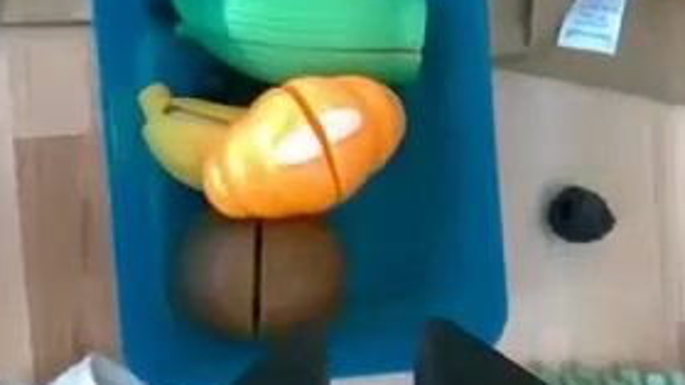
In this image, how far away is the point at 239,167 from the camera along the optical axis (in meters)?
0.26

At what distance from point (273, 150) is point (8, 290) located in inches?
5.13

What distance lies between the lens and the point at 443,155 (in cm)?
29.6

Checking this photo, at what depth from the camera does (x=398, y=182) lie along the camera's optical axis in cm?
32.2

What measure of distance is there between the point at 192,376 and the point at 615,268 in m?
0.19

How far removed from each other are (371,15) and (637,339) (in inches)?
7.23

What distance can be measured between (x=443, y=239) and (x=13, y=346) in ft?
0.57

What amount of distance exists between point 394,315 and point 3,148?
16.5 centimetres

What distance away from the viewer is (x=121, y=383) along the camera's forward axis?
29.6 centimetres

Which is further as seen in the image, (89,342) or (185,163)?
(89,342)

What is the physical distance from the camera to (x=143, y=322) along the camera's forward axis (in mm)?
262

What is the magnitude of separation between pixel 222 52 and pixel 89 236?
0.09 metres

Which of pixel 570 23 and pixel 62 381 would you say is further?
pixel 570 23

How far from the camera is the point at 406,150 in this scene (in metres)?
0.32

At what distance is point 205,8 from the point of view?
279 millimetres

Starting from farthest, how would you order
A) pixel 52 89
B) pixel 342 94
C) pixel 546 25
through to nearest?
pixel 546 25 > pixel 52 89 > pixel 342 94

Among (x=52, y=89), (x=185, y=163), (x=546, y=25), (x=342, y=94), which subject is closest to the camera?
(x=342, y=94)

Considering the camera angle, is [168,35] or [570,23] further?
[570,23]

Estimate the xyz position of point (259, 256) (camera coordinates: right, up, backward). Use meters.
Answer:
(-0.029, -0.022, -0.274)

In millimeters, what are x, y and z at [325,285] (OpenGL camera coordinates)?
(-6, -33, -279)

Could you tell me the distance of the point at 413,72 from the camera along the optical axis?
0.941 ft

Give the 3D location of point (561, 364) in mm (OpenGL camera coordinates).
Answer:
(92, -73, -339)

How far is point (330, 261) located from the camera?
0.920 ft
